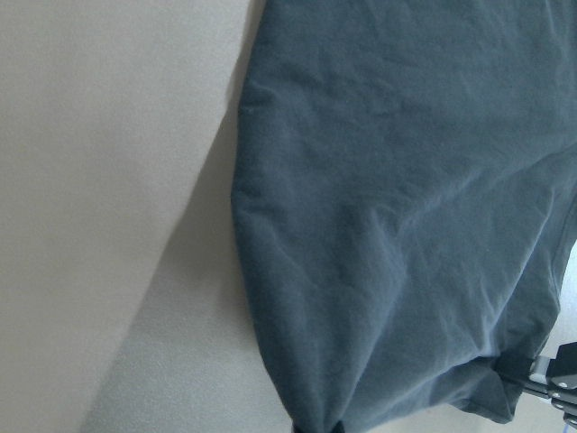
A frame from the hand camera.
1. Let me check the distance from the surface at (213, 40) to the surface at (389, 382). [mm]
203 millimetres
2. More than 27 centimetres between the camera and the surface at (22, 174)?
no
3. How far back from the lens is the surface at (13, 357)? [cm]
15.0 centimetres
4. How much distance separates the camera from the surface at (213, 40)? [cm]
17.4 centimetres
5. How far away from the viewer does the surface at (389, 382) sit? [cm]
24.2 centimetres
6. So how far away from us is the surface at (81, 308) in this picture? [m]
0.161 metres
